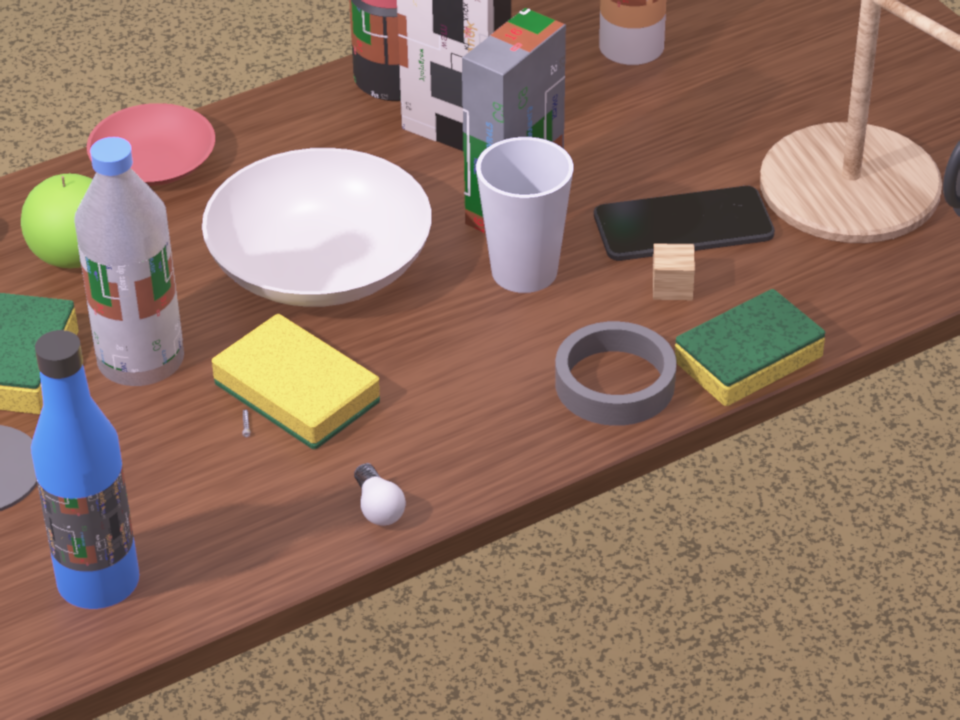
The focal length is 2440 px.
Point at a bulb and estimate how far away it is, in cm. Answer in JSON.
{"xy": [379, 496], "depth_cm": 180.1}
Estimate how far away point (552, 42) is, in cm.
198.6
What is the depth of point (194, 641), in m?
1.741
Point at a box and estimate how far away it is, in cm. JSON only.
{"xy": [511, 93], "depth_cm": 196.5}
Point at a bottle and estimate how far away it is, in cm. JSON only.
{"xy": [81, 482], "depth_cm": 167.7}
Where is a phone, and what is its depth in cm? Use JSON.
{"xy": [683, 222], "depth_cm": 206.4}
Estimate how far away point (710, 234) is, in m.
2.052
